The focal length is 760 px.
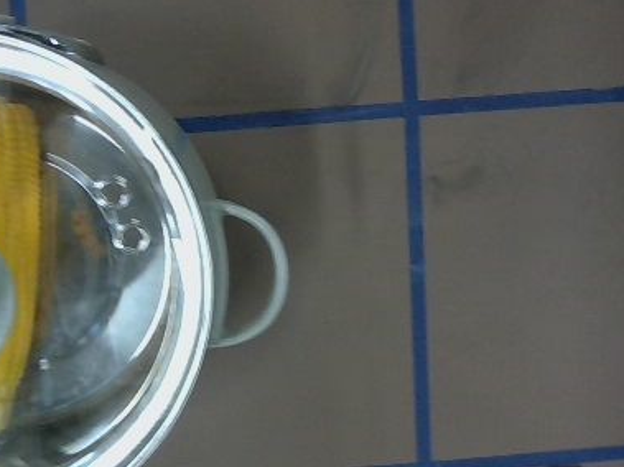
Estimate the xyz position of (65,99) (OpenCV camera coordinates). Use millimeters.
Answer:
(-118, -64, 354)

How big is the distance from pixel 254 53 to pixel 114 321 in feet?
0.61

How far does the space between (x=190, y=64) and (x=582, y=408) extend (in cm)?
34.4

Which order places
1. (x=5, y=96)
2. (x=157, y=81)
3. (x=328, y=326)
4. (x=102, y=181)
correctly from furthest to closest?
1. (x=328, y=326)
2. (x=157, y=81)
3. (x=102, y=181)
4. (x=5, y=96)

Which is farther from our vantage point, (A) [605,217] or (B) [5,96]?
(A) [605,217]

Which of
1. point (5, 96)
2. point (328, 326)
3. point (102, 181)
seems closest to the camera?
point (5, 96)

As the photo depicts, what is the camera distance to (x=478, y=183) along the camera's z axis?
1.648 ft

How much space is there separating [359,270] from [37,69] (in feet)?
0.80

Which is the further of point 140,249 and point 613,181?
point 613,181

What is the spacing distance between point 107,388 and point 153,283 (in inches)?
2.41

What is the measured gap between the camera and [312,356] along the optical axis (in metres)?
0.50

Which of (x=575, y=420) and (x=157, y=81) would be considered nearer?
(x=157, y=81)

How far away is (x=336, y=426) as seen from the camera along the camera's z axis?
51.2 cm

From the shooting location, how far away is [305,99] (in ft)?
1.59

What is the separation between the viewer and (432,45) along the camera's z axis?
0.49 m

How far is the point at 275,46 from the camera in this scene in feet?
1.57

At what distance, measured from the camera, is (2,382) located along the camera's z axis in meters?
0.39

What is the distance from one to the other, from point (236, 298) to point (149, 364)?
0.11 m

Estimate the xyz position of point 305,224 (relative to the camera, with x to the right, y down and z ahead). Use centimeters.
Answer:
(-0.4, -0.6, 49.3)

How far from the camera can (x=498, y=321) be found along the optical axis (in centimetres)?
51.5

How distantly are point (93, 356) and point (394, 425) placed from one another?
20.9cm

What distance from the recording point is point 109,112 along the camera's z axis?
350mm

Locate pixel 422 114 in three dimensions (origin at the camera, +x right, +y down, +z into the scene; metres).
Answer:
(0.070, -0.077, 0.493)
